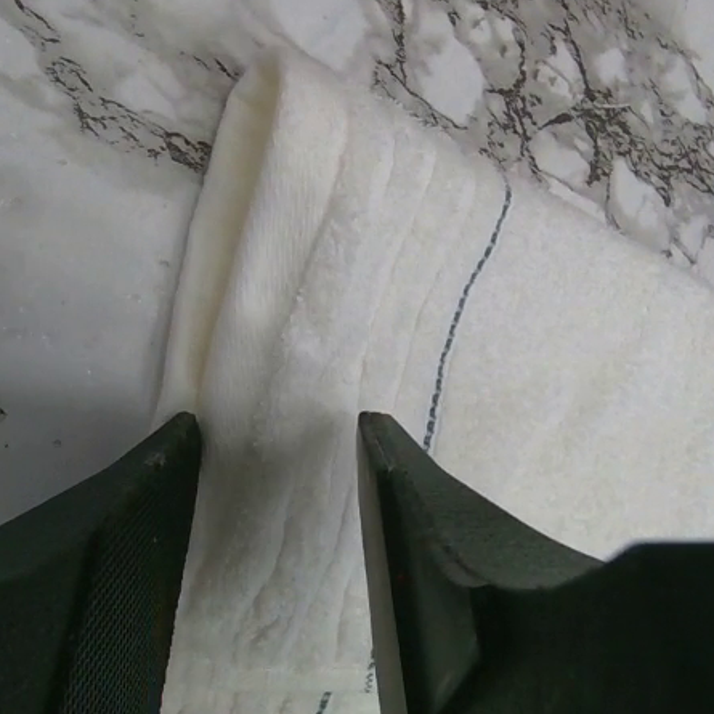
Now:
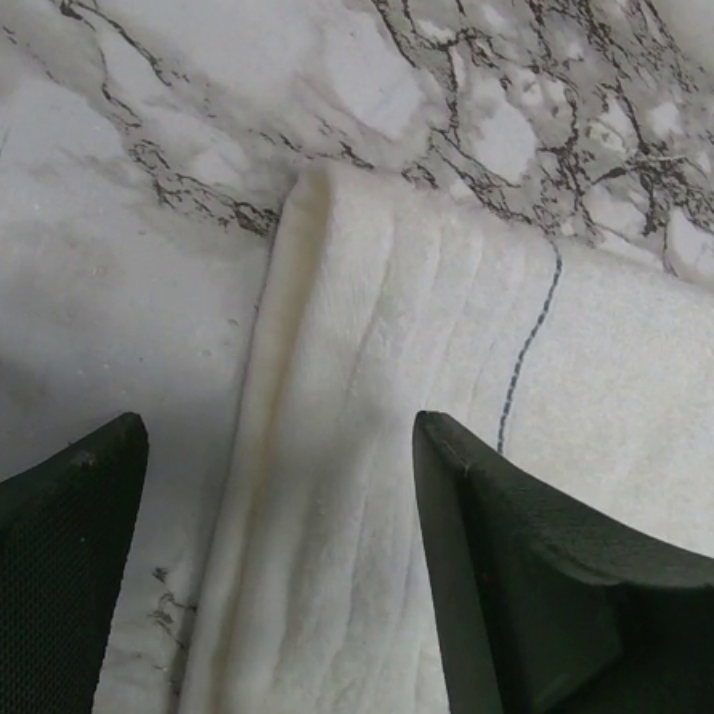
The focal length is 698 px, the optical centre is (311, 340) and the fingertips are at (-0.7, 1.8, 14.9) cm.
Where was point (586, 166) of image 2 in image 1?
[533, 110]
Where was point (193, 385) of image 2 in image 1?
[121, 332]
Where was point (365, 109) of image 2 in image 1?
[306, 37]
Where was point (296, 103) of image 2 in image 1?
[232, 25]
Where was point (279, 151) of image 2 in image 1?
[214, 78]
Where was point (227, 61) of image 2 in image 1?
out of view
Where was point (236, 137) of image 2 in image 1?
[167, 59]
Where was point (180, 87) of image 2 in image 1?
[103, 0]
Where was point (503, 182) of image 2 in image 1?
[449, 122]
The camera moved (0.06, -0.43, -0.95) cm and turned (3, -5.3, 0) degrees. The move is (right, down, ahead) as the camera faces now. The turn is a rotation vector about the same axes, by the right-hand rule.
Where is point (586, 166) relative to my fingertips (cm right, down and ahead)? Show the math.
Same point in image 1: (533, 110)
Lens distortion: small
Without the rotation = (533, 110) rotated by (-3, 5.3, 0) degrees = (602, 143)
Disparity in y = 143 - 166 = -23 px
Pixels from centre = 143 - 340 = -197 px
Depth = (focal length · move down - pixels from centre · move ahead) / disparity = (698 · (-0.43) - (-197) · (-0.95)) / (-23) = (-300.14 - 187.15) / (-23) = -487.29 / (-23) = 21.2 cm
Right of the camera = (x - centre x) · depth / focal length = (586 - 311) · 21.2 / 698 = 8.4 cm
Down from the camera = (y - centre y) · depth / focal length = (166 - 340) · 21.2 / 698 = -5.3 cm
From the fingertips = (right, down, depth) - fingertips = (8.4, -5.3, 21.2) - (-0.7, 1.8, 14.9) = (9.1, -7.1, 6.3) cm
If I closed now, would that point be between the fingertips? no
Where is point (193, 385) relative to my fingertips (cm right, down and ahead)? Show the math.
Same point in image 1: (121, 332)
Lens distortion: small
Without the rotation = (121, 332) rotated by (-3, 5.3, 0) degrees = (189, 368)
Disparity in y = 368 - 385 = -17 px
Pixels from centre = 368 - 340 = 28 px
Depth = (focal length · move down - pixels from centre · move ahead) / disparity = (698 · (-0.43) - 28 · (-0.95)) / (-17) = (-300.14 - (-26.6)) / (-17) = -273.54 / (-17) = 16.1 cm
Right of the camera = (x - centre x) · depth / focal length = (193 - 311) · 16.1 / 698 = -2.7 cm
Down from the camera = (y - centre y) · depth / focal length = (385 - 340) · 16.1 / 698 = 1.0 cm
From the fingertips = (right, down, depth) - fingertips = (-2.7, 1.0, 16.1) - (-0.7, 1.8, 14.9) = (-2.0, -0.8, 1.2) cm
If I closed now, would that point be between the fingertips? maybe
